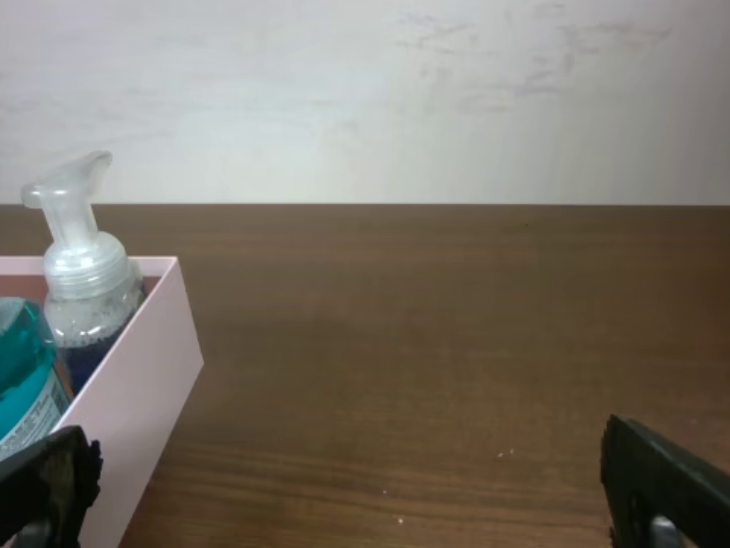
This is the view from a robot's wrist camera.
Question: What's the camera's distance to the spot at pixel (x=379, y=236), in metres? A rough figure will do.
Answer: 0.55 m

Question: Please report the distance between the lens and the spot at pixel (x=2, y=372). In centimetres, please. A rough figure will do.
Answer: 18 cm

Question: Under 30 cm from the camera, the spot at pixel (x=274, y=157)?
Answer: No

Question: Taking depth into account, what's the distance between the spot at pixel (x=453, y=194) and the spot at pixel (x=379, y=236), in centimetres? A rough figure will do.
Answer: 13 cm

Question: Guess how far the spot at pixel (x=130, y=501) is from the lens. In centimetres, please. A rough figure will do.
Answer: 26 cm

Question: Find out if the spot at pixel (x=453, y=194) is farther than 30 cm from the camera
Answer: Yes

